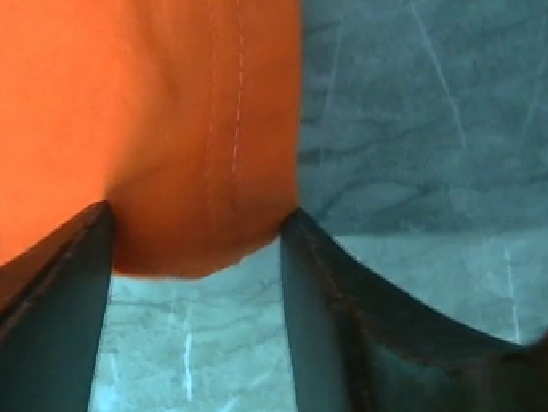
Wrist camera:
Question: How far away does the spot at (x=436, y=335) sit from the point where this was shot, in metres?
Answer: Roughly 0.078 metres

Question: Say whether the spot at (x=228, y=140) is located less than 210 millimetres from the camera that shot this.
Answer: Yep

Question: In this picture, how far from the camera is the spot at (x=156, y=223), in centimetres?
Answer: Roughly 14.9 centimetres

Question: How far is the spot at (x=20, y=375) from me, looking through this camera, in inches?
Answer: Roughly 3.3 inches

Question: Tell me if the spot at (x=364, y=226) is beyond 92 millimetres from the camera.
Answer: Yep

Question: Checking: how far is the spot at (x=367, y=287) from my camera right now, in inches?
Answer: Roughly 3.8 inches

